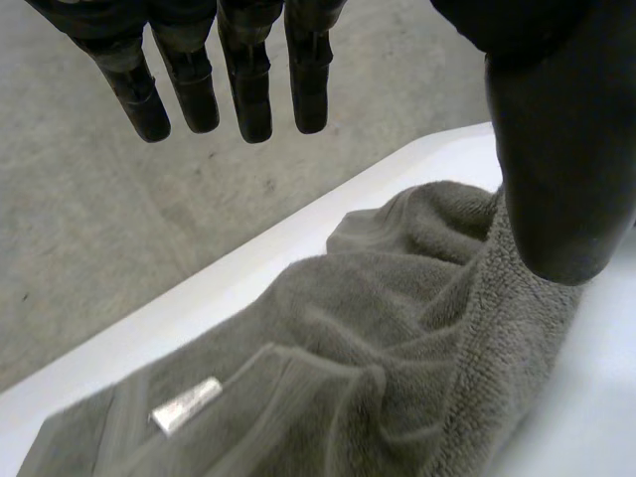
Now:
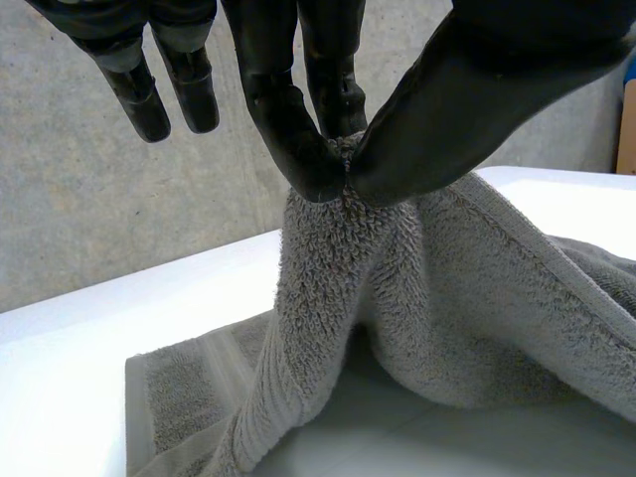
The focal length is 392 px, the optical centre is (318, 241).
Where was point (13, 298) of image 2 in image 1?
out of view
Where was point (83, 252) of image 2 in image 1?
out of view
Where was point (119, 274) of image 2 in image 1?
[23, 377]
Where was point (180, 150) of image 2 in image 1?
[59, 211]
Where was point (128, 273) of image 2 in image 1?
[35, 372]
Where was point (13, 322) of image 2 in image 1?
out of view
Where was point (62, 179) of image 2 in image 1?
out of view
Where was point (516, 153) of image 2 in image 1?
[440, 119]
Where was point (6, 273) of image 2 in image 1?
out of view
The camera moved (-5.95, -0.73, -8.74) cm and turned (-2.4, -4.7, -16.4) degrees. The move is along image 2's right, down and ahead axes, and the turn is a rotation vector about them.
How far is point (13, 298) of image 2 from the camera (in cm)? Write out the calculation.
In image 1: out of view, so can't triangulate
Estimated depth ≈ 61.1 cm
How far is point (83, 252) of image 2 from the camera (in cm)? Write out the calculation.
In image 1: out of view, so can't triangulate
Estimated depth ≈ 64.1 cm
